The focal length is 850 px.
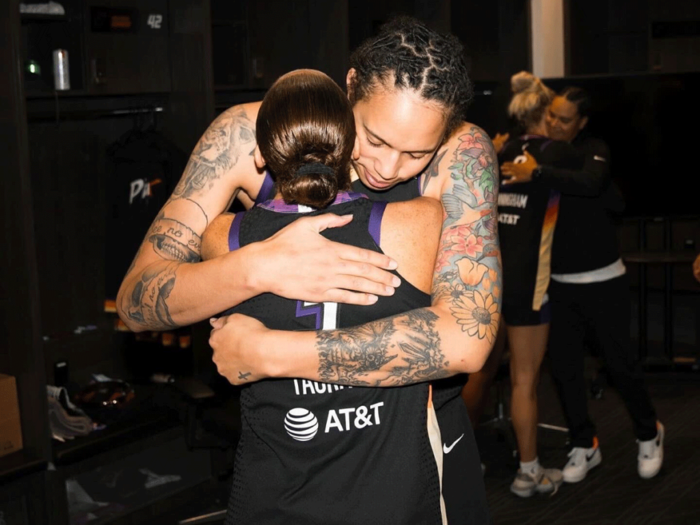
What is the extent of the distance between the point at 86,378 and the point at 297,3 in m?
2.14

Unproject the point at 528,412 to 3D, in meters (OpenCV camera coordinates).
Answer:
(0.73, 0.61, 3.49)

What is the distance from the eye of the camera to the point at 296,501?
1.31m

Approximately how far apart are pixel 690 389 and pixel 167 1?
360cm

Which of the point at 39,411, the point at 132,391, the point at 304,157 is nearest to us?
the point at 304,157

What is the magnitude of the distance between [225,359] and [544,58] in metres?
4.82

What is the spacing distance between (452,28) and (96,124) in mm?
2486

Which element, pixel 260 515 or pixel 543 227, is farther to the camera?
pixel 543 227

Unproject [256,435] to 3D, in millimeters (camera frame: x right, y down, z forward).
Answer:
(-149, 276, 1363)

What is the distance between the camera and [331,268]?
1.29 meters

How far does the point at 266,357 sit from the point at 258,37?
132 inches

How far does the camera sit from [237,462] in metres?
1.42

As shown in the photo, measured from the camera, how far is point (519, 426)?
11.5 ft

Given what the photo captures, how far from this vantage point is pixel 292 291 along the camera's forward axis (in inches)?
51.5

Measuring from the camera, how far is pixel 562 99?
377 centimetres

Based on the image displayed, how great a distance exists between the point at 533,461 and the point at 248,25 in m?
2.48

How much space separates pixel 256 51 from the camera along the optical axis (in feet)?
14.3

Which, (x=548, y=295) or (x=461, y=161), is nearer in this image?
(x=461, y=161)

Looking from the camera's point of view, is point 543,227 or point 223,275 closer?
point 223,275

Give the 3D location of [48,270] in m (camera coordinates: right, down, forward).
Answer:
(-1.36, 0.04, 3.85)

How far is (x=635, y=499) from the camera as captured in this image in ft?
11.7

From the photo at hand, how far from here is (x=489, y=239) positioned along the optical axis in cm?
154

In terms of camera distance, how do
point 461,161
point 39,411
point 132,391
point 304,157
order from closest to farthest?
point 304,157 → point 461,161 → point 39,411 → point 132,391
